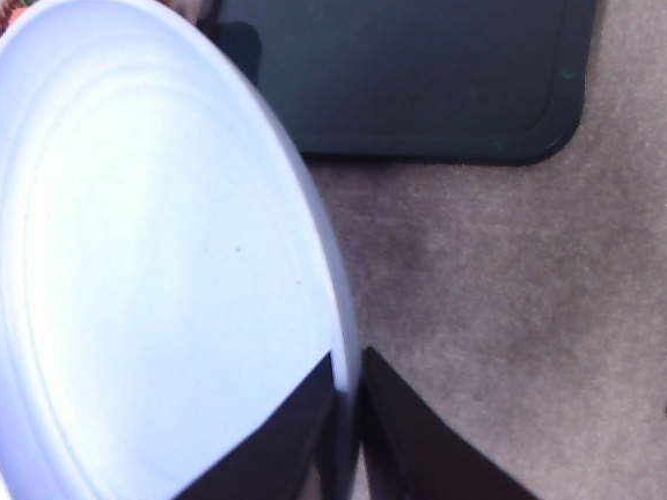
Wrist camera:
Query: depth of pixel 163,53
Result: 14.2 centimeters
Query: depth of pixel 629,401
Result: 19.2 centimeters
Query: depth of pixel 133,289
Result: 18.4 centimeters
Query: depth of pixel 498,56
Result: 24.5 centimeters
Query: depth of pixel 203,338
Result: 16.2 centimeters
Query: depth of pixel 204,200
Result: 15.2 centimeters
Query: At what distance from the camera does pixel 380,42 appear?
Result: 28.3 centimeters
